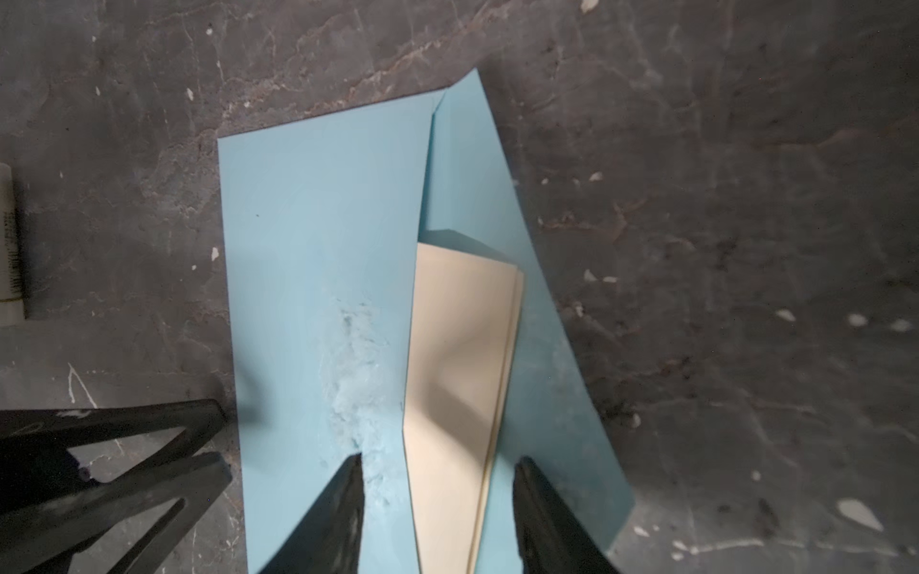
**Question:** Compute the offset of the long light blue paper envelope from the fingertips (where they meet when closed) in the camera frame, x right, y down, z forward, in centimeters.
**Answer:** -5.2, -6.6, 3.8

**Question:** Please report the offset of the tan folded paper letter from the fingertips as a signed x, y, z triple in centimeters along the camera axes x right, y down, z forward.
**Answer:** 0.8, -2.2, 1.9

